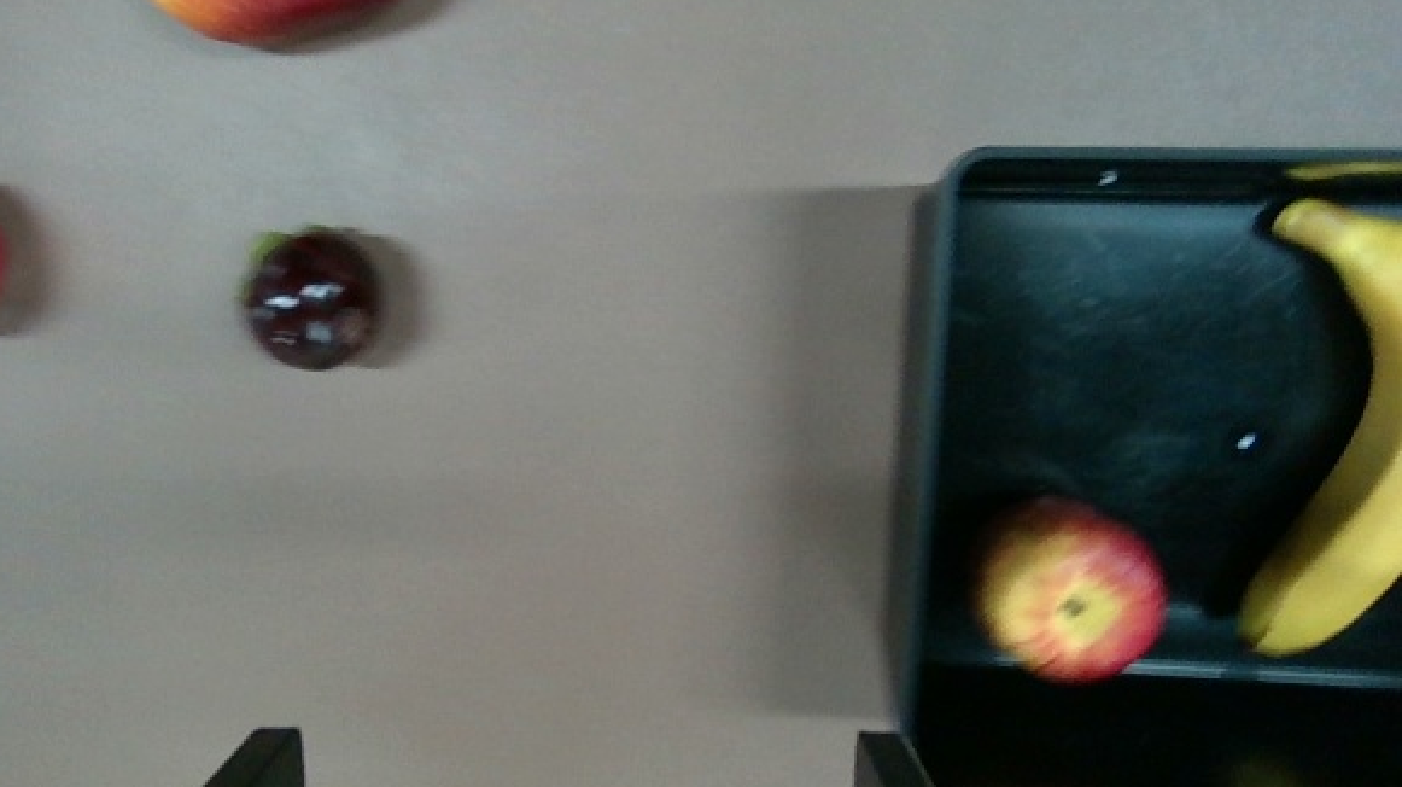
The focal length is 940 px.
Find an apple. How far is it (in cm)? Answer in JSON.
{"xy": [1070, 597], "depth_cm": 36.7}
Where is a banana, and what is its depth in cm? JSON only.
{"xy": [1342, 491], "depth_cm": 38.5}
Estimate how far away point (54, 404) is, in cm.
46.9
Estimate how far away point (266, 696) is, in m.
0.496
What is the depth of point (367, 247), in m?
0.434
